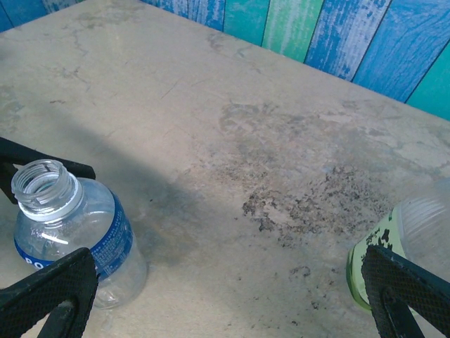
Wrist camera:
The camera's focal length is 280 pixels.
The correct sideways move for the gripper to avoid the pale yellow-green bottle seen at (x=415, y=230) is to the left.
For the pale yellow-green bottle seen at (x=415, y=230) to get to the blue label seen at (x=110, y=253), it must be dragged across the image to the left.
